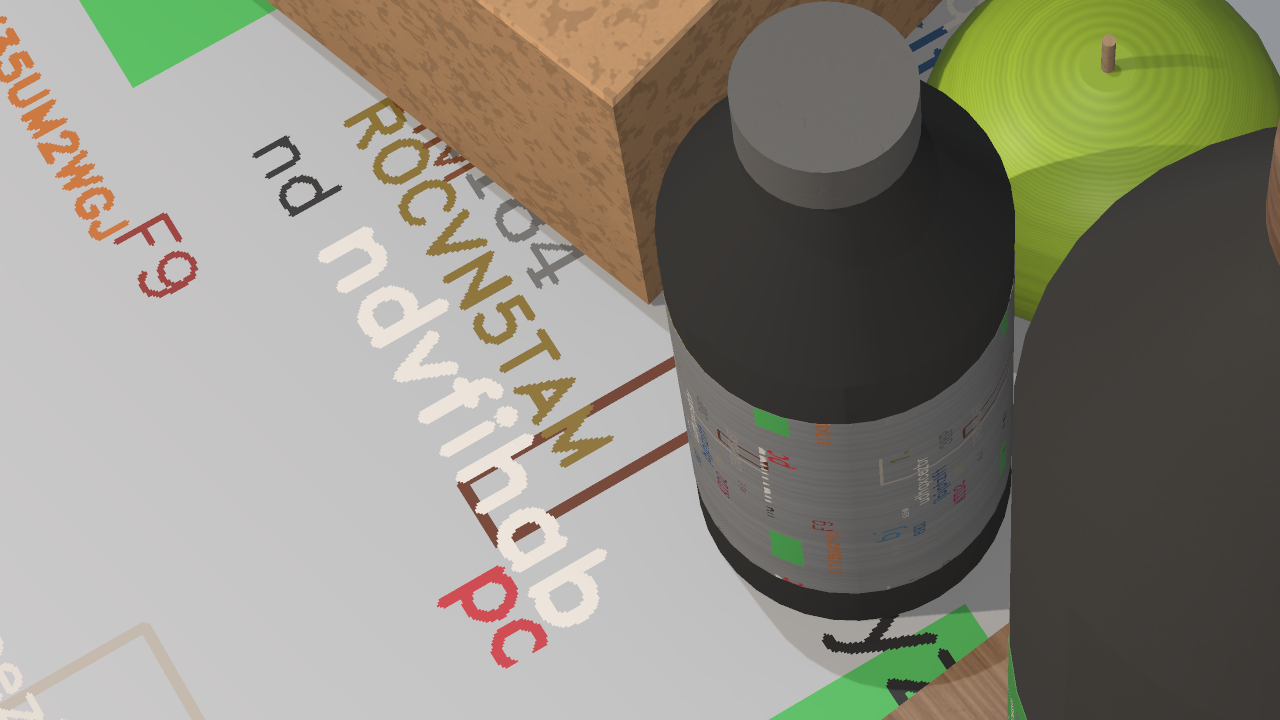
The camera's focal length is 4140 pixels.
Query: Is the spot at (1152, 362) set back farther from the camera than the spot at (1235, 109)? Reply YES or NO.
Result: NO
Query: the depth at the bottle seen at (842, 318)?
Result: 26.3 in
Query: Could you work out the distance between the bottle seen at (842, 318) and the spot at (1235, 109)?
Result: 4.7 in
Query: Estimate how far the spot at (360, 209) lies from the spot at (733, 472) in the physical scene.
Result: 4.9 in
